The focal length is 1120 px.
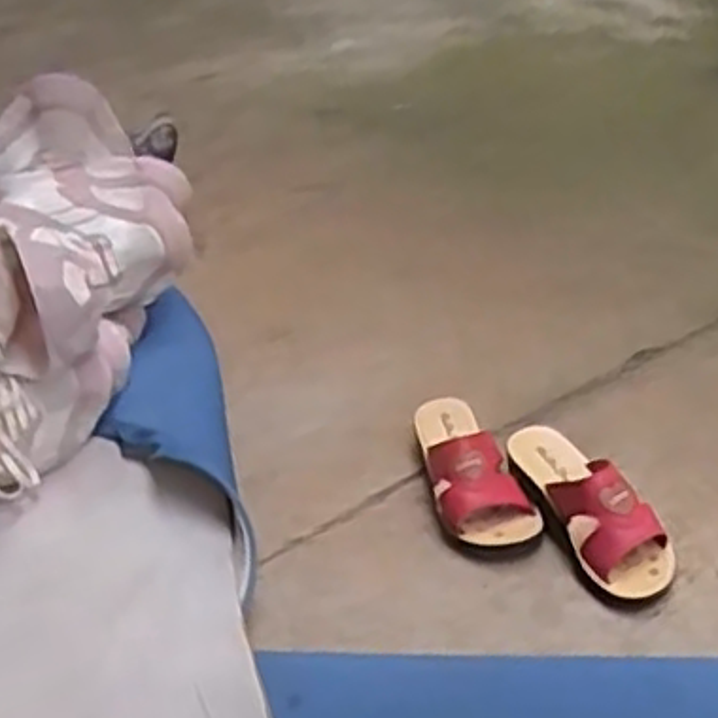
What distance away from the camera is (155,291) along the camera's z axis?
129.2 cm

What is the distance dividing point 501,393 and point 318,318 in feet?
1.004

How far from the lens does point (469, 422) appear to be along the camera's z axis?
115.7cm

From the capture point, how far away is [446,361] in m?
1.307

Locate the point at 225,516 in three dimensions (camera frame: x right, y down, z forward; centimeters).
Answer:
(-12.9, 15.5, 109.8)

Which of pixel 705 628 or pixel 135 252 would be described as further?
pixel 135 252

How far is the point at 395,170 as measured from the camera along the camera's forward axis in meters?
1.667

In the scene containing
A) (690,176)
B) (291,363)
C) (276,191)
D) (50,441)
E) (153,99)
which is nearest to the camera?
(50,441)

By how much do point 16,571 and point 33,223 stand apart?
1.162ft

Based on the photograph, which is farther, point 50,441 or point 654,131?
point 654,131

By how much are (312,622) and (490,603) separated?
16.5cm

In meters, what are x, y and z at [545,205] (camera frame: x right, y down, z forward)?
(0.253, -0.207, 1.522)

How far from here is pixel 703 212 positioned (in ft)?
4.693

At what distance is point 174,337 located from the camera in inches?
51.34

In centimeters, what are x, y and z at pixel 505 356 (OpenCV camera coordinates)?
(16.9, -0.3, 128.0)

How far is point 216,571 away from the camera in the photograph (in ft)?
3.361

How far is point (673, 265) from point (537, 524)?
480 mm

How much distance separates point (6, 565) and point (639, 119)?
1.083m

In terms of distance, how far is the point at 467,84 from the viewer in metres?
1.793

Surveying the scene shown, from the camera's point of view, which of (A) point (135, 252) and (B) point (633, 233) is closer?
(A) point (135, 252)

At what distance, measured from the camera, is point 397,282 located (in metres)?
1.478

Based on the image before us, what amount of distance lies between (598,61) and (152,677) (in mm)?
1304

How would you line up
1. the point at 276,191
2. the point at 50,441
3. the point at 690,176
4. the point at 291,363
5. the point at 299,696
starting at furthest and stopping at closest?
the point at 276,191, the point at 690,176, the point at 291,363, the point at 50,441, the point at 299,696
